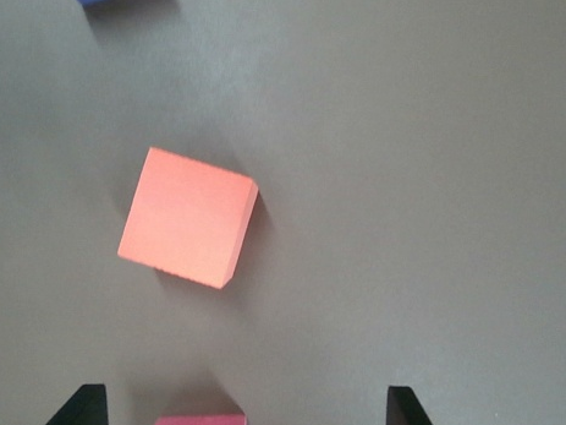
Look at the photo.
Compared with the spot at x=152, y=251, the spot at x=340, y=290 is farther from the lens by 6 cm.
Compared with the spot at x=210, y=240, the spot at x=399, y=70 is farther from the lens by 6 cm.
The distance between the lens and the spot at x=341, y=294 is 31 cm.
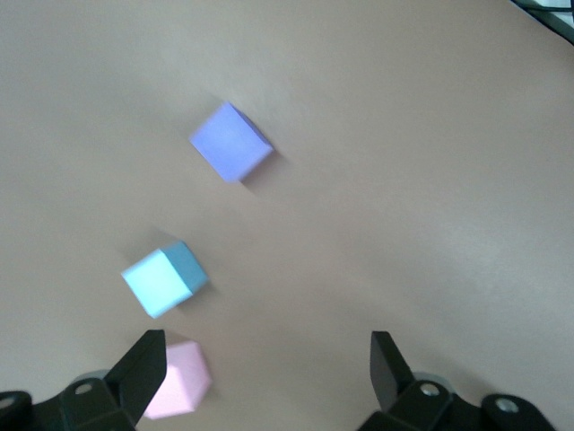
The distance between the lens and the spot at x=14, y=132 is 46 cm.
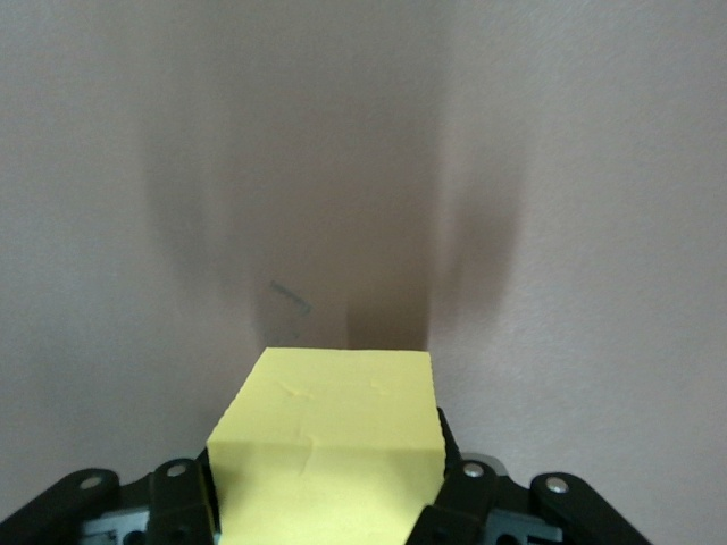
The distance between the lens and the spot at x=440, y=105 is 16 cm.
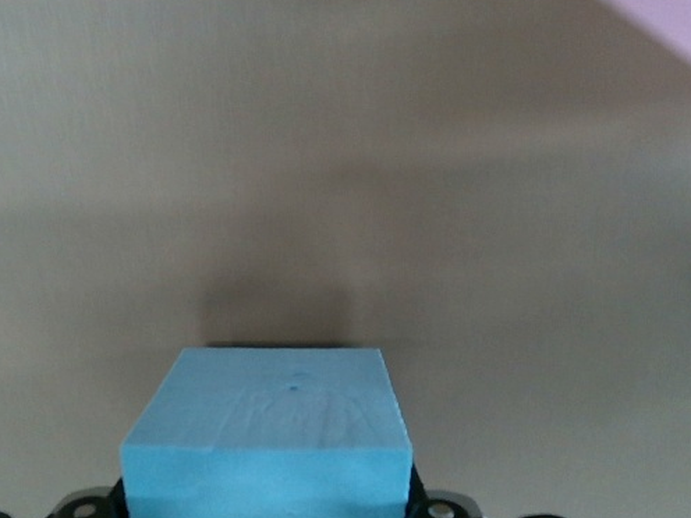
The distance between the lens and the spot at x=107, y=237 is 16 cm.
